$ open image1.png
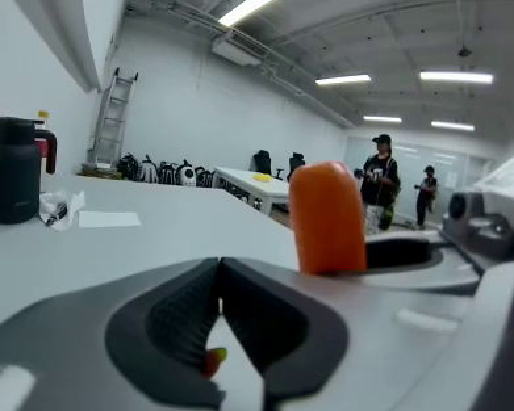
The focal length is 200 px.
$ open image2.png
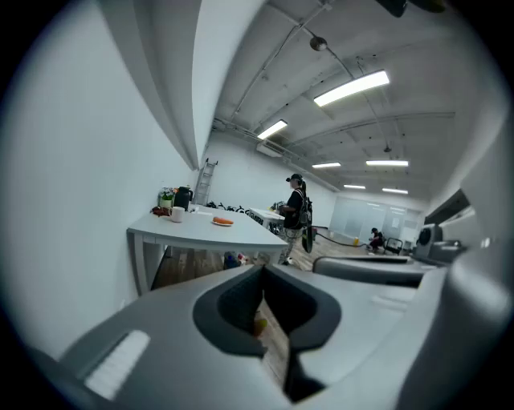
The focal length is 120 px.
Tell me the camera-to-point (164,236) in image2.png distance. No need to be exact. Its depth is about 0.4 m.
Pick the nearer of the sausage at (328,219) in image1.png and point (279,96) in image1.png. I'd say the sausage at (328,219) in image1.png.
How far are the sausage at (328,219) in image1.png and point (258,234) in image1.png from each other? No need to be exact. Straight line: 0.5 m.
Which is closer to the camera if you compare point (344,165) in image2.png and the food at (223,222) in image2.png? The food at (223,222) in image2.png, it seems.
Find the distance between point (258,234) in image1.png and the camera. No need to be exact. It's 0.6 m away.
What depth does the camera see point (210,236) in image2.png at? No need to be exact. About 0.6 m.
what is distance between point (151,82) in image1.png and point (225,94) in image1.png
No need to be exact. Estimated: 1.2 m.
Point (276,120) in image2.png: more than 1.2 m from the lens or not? Yep.
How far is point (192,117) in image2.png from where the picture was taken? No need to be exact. Close to 0.6 m.
